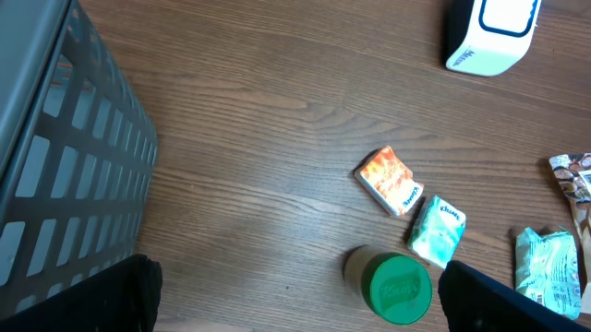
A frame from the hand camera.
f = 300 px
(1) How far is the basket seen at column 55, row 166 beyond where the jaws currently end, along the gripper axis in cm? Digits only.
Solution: 5.3
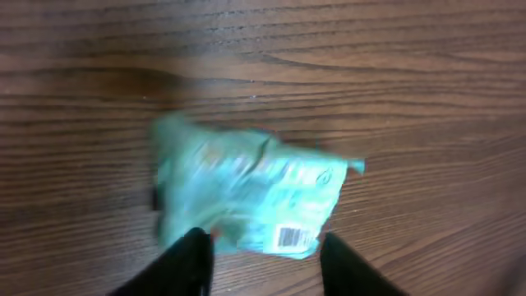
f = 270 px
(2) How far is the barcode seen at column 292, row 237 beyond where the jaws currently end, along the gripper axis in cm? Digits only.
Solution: 5.6
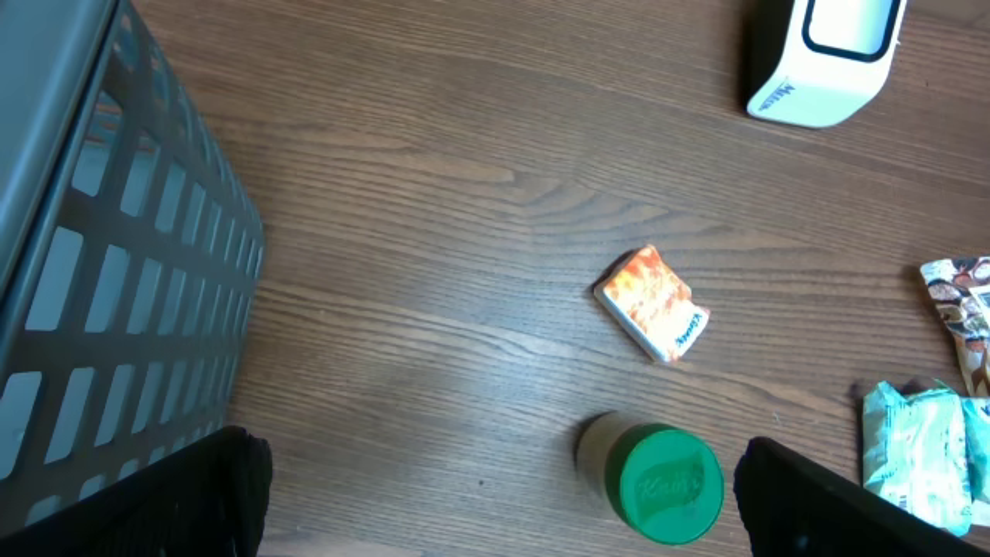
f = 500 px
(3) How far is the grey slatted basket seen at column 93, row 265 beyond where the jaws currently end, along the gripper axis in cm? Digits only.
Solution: 5.5
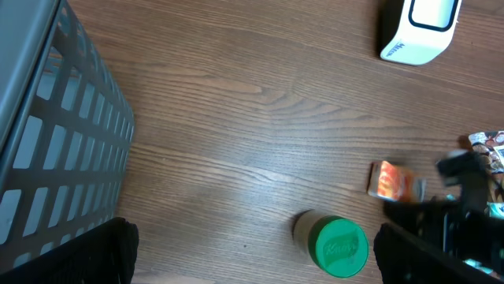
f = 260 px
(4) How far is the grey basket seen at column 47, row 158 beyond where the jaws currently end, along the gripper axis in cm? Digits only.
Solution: 5.3
